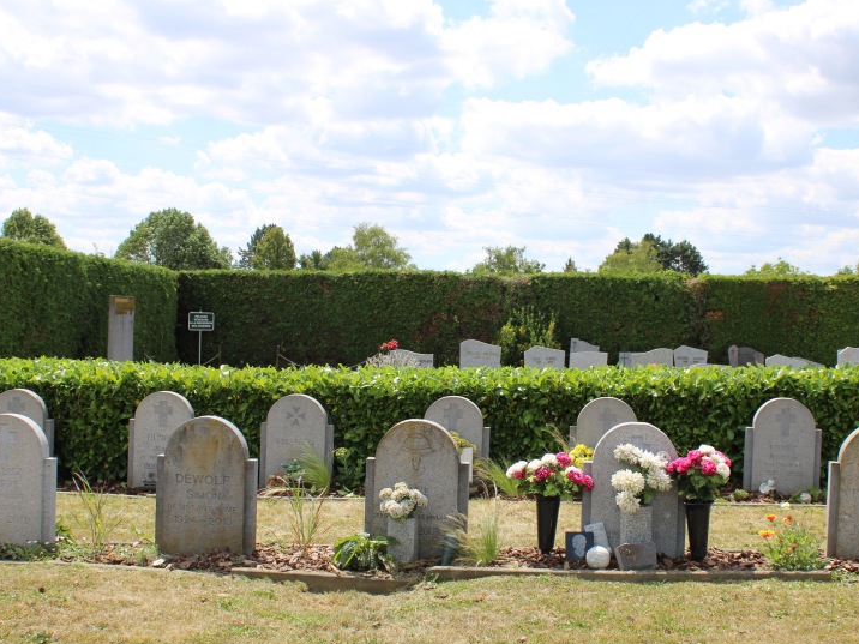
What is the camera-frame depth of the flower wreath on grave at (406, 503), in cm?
665.6
